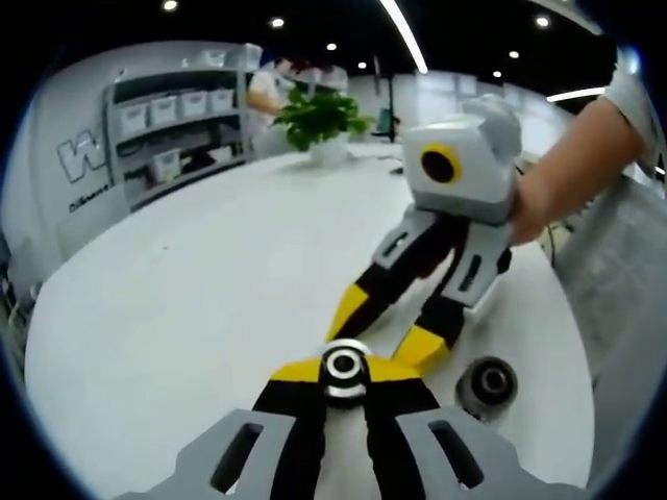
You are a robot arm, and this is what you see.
<question>From the camera's point of view, is the potted plant at pixel (318, 115) or the spot at pixel (300, 194) farther away?</question>
<answer>potted plant at pixel (318, 115)</answer>
<question>How far off is the wheel at pixel (344, 367) from the potted plant at pixel (318, 115)? Answer in inches. Number only.</question>
<answer>29.1</answer>
<question>Am I right that the wheel at pixel (344, 367) is closer to the camera than the spot at pixel (314, 285), or not? Write 1 for yes and 0 for no.</question>
<answer>1</answer>
<question>Does the spot at pixel (417, 78) lie farther from the camera than the spot at pixel (215, 116)? Write 1 for yes and 0 for no.</question>
<answer>1</answer>
<question>What's the distance from my viewpoint to the spot at pixel (229, 219)? Answer in inches. Number only.</question>
<answer>14.9</answer>
<question>Quick one: depth of the spot at pixel (356, 431)? Answer in inches. Number only.</question>
<answer>3.9</answer>
<question>How far is it from the spot at pixel (314, 285) over to the spot at pixel (229, 219)? Answer in inches. Number only.</question>
<answer>10.5</answer>
<question>Give me the range from the camera to the spot at pixel (377, 230). Answer in inches. Number only.</question>
<answer>12.0</answer>
